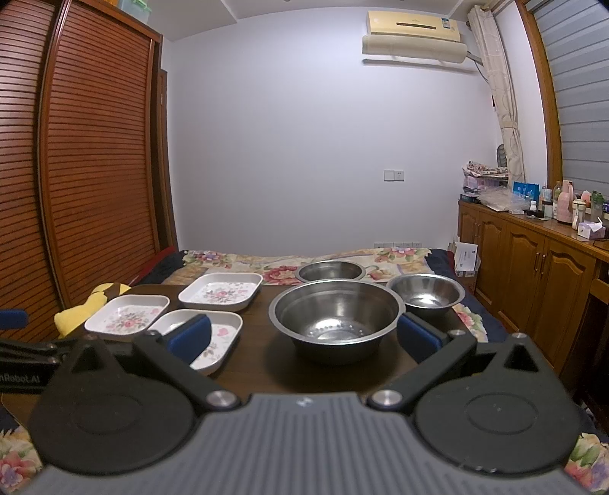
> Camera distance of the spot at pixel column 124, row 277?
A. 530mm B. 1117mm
B.
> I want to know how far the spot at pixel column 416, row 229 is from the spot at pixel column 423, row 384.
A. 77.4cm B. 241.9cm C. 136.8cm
B.
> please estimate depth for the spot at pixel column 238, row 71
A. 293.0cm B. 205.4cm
B.
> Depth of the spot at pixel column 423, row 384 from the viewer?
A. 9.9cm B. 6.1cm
B.
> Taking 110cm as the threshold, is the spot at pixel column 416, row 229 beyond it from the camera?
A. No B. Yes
B.
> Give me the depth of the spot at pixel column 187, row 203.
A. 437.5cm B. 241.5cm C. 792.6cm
B.
